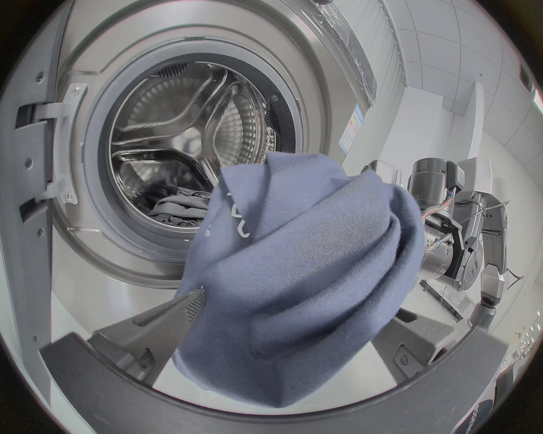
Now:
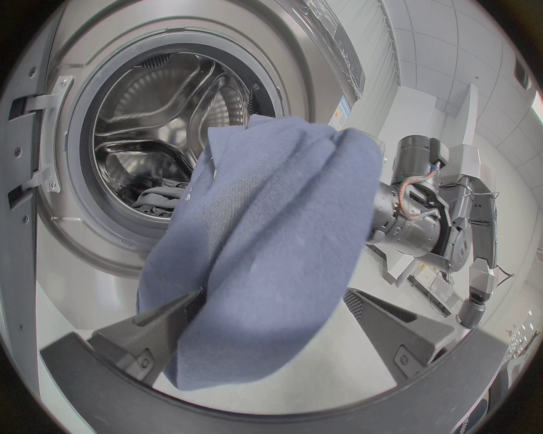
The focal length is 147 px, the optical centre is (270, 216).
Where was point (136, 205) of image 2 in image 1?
[152, 214]
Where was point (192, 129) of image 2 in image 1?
[207, 138]
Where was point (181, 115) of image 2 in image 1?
[195, 124]
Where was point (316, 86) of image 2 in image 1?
[332, 95]
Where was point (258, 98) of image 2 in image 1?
[276, 109]
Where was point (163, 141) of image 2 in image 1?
[177, 150]
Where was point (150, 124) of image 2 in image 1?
[164, 134]
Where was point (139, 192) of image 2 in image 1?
[154, 200]
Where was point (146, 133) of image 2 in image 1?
[160, 142]
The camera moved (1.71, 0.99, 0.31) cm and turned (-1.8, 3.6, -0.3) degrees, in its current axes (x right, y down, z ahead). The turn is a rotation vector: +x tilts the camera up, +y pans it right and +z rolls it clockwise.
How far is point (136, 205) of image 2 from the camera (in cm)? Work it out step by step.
Same point in image 1: (152, 214)
Lens distortion: too large to triangulate
Estimated depth ≈ 27.0 cm
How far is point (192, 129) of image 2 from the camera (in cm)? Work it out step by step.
Same point in image 1: (207, 138)
Lens distortion: too large to triangulate
Estimated depth ≈ 35.8 cm
